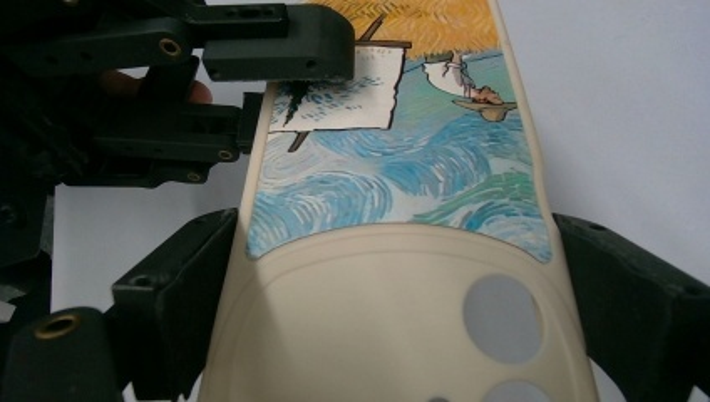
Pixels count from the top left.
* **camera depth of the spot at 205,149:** 13 cm.
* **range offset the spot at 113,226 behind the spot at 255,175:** 15 cm.
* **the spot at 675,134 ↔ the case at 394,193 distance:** 19 cm.
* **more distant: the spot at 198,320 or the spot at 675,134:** The spot at 675,134.
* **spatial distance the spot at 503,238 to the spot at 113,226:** 25 cm.
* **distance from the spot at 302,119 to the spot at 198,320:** 5 cm.
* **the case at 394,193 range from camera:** 8 cm.
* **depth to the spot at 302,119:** 9 cm.
